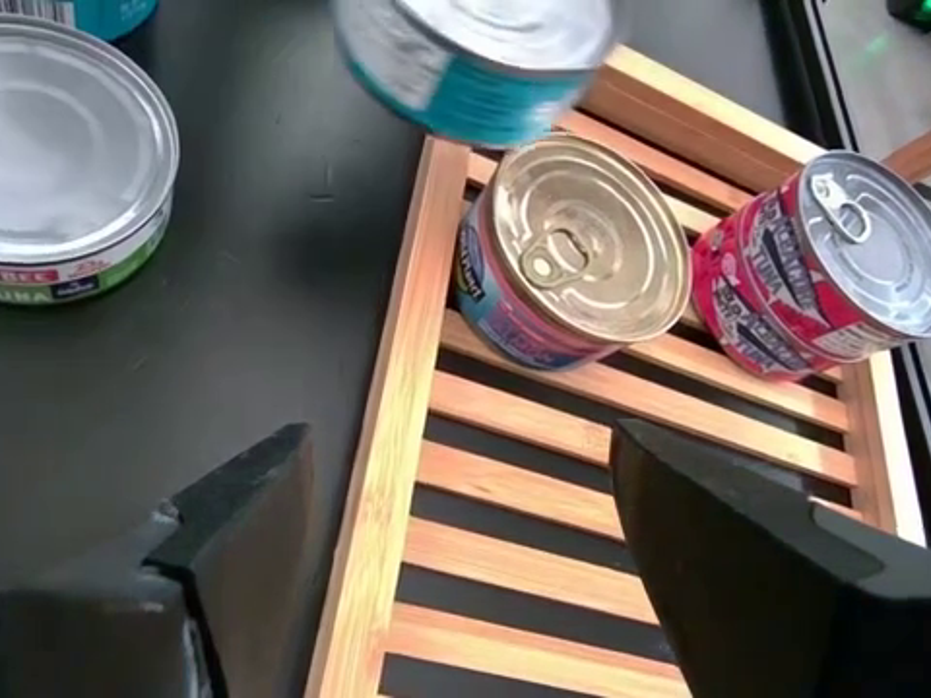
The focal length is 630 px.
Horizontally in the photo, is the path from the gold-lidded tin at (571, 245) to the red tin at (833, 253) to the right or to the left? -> right
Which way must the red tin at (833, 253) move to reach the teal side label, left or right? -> left
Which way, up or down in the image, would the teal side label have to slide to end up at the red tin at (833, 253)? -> down
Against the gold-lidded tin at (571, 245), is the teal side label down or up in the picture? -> up
